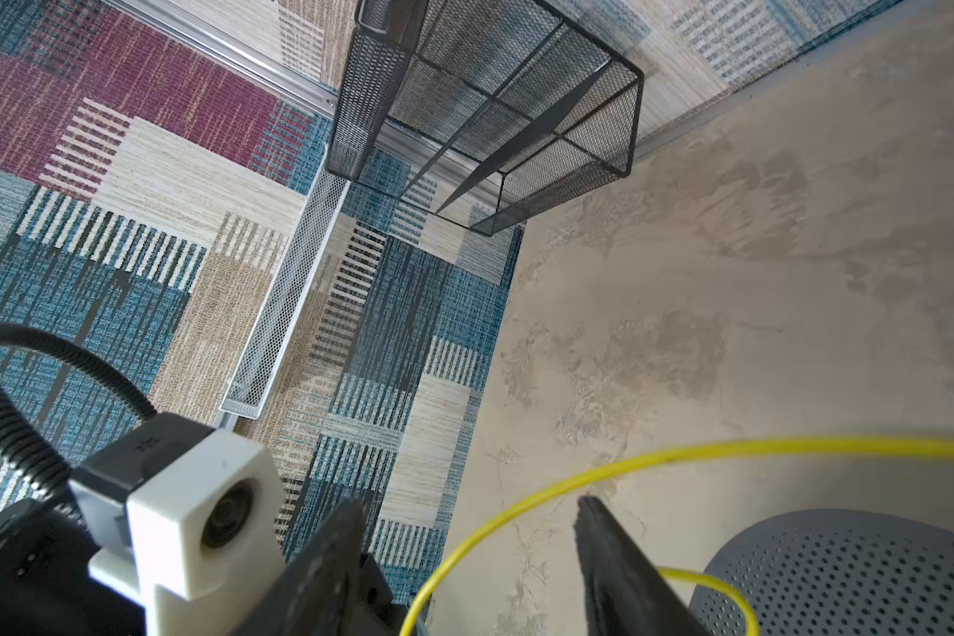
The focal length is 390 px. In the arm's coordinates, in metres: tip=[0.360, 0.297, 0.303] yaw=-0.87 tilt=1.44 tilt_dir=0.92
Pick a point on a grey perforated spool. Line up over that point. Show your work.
Grey perforated spool: at (846, 580)
Going straight down, the gripper lands at: (891, 623)
Offset right in the image ≈ -0.006 m
Offset up in the image ≈ 0.017 m
Image right, in the arm's axes = (cos(yaw), sin(yaw)) = (cos(-0.87), sin(-0.87)) = (0.645, -0.764)
Image up, in the arm's axes = (-sin(yaw), cos(yaw)) = (0.764, 0.645)
Move = offset right × image right + offset up × image up = -0.006 × (0.645, -0.764) + 0.017 × (0.764, 0.645) = (0.009, 0.016) m
New position = tip + move = (0.360, 0.297) + (0.009, 0.016) = (0.369, 0.313) m
Distance to move = √(0.009² + 0.016²) = 0.018 m
Already lined up (within 0.02 m)? 0.018 < 0.02, so yes
